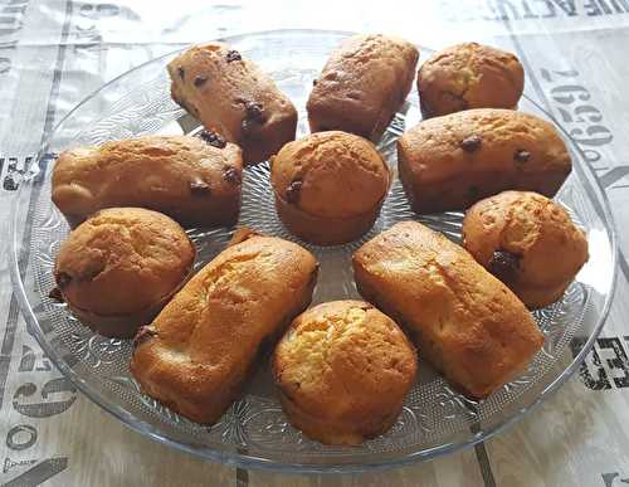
Query: Can you measure the glass plate at (258, 403) to the golden brown cake at (449, 307)? No need to be exact. Say it as you would aloud.
Result: Four inches.
Query: Can you measure the mini cake with chocolate chips at (154, 179) to the round muffin at (344, 371)? No need to be exact. Say it as you would aloud.
Result: Six inches.
Query: Can you measure pixel (515, 227) to the mini loaf cake at (222, 324)? No need to be exact. Say it as you would aloud.
Result: Six inches.
Query: Can you measure pixel (341, 198) to pixel (100, 162)? No need to be exact. Say it as you would aloud.
Result: Five inches.
Query: The golden brown cake at (449, 307) — depth? No need to be exact. Say it as you would aloud.
Result: Nineteen inches.
Query: The mini cake with chocolate chips at (154, 179) — depth? No need to be exact. Say it as you would aloud.
Result: Twenty-two inches.
Query: Work out how far the glass plate is from the camera's viewpoint. No need to be exact. Say it as you would aloud.
Result: Nineteen inches.
Query: From the camera, how far is the round muffin at (344, 371)? No need to be exact. Say it as you would aloud.
Result: Eighteen inches.
